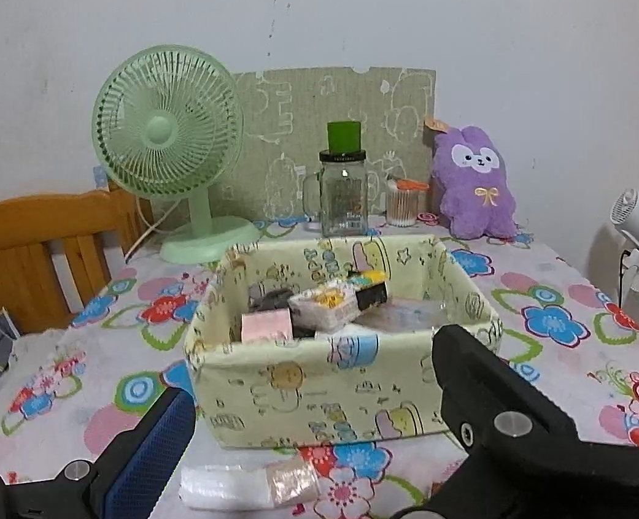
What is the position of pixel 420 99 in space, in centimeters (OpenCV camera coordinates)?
(18.4, -30.1, 64.4)

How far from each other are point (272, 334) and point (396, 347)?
0.350ft

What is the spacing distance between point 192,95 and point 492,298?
1.475ft

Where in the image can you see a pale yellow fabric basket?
[343,394]

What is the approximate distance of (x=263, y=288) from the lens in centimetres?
35.2

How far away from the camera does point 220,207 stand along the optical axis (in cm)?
72.1

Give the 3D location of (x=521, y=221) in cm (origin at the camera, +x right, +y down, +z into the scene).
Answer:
(43.8, -8.8, 73.9)

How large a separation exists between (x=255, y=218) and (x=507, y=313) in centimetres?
50.4

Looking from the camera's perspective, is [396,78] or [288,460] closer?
[288,460]

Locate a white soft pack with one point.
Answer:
(247, 484)

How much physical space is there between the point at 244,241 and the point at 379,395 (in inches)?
16.98

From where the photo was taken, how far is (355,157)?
1.799 feet

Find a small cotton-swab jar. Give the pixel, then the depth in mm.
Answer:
(401, 204), 640 mm

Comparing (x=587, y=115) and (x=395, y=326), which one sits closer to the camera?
(x=395, y=326)

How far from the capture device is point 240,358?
201mm

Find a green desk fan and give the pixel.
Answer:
[172, 149]

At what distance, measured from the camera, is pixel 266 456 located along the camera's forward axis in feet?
0.795

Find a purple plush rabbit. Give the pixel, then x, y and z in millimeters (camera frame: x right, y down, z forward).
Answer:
[475, 183], at (255, -130, 580)

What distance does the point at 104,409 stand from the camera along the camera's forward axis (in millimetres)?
283

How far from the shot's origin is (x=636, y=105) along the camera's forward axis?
0.614 meters

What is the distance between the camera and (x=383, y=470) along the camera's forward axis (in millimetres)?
225

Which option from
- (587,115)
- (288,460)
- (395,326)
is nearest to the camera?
(288,460)

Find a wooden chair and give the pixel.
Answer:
(18, 248)
